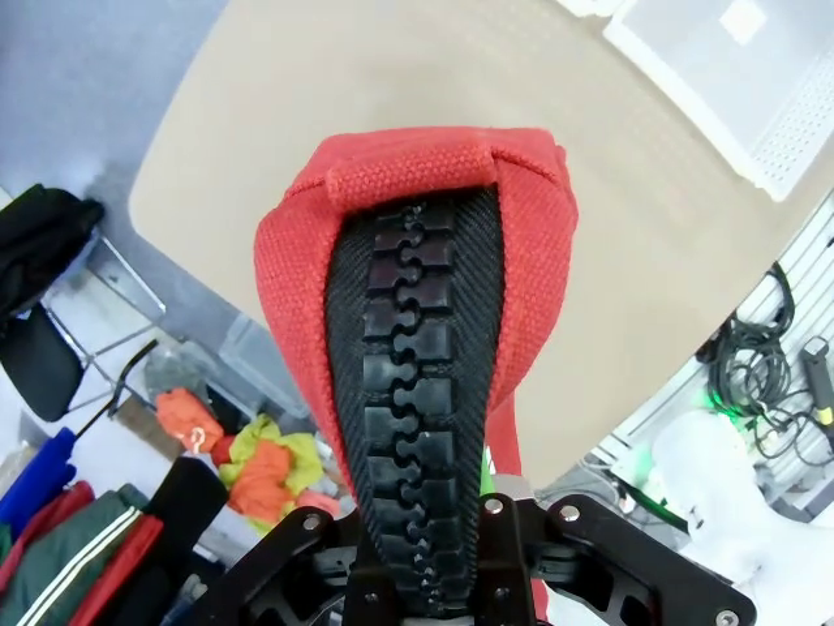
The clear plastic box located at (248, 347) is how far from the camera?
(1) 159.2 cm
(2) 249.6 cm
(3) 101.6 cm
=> 1
